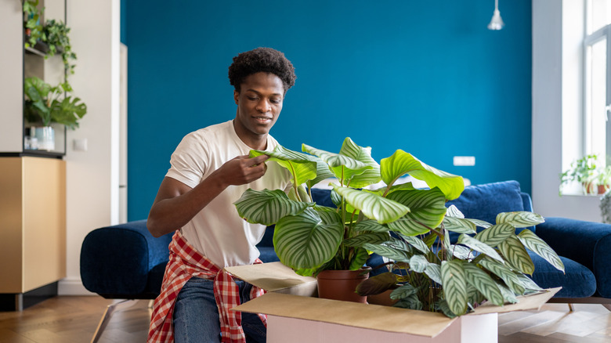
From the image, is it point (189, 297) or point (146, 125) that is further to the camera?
point (146, 125)

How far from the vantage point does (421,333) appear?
65 cm

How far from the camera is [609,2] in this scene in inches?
161

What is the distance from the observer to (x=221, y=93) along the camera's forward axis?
197 inches

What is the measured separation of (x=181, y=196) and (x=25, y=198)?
2581 mm

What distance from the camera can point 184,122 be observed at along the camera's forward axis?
16.4 ft

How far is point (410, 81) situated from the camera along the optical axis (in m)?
4.93

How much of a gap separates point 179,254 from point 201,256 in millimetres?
70

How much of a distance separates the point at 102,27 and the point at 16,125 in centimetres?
100

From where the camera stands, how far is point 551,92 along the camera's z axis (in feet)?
14.8

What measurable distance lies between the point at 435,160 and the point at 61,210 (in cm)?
337

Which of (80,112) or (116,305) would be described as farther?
(80,112)

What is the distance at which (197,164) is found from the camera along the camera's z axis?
1.35 meters

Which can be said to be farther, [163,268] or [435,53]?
[435,53]

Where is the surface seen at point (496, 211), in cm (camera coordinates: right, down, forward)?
(106, 22, 272)

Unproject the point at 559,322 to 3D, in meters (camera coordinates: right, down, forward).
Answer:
(1.49, 0.88, 2.86)

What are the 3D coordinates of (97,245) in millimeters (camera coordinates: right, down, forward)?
(-985, 351, 2312)

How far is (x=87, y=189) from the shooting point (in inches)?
146

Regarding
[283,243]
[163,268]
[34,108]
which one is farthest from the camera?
[34,108]

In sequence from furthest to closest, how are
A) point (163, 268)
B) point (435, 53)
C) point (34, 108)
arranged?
point (435, 53), point (34, 108), point (163, 268)

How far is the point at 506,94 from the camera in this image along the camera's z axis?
486 cm

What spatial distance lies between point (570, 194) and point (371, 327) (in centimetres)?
411

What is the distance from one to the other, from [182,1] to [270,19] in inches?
36.5
